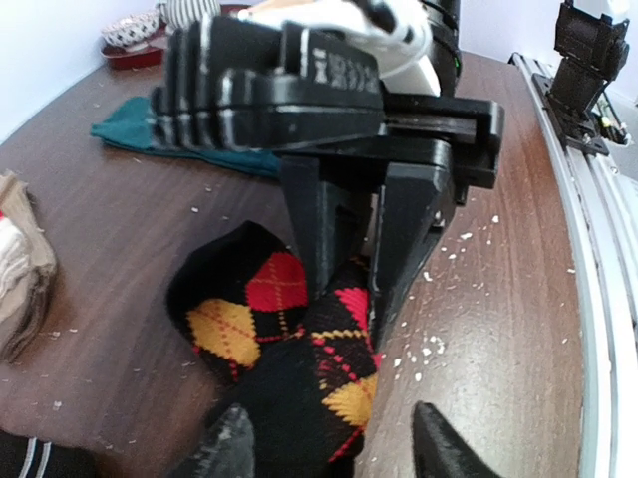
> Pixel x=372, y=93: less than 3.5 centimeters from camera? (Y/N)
N.
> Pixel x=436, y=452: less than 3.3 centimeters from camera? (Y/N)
N.
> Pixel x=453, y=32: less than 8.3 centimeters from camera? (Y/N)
N.
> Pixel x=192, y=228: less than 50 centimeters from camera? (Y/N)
Y.
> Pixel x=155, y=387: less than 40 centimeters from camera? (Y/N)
Y.
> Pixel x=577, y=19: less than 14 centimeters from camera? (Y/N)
N.
